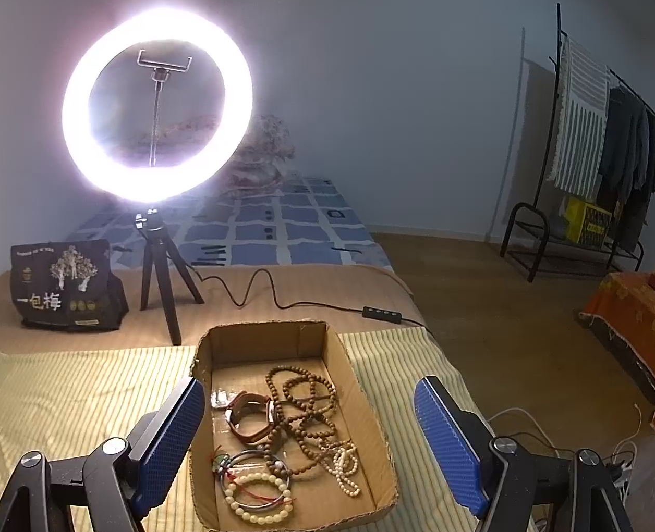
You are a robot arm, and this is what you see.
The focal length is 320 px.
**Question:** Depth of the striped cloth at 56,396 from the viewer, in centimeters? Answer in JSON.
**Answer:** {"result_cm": 29.2}

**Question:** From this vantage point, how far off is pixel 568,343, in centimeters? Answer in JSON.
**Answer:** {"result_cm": 106.9}

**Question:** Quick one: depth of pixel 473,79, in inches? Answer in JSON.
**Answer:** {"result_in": 59.6}

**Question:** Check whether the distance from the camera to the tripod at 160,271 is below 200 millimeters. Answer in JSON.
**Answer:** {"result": false}

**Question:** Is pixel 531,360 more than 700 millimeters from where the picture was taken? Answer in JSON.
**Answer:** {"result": true}

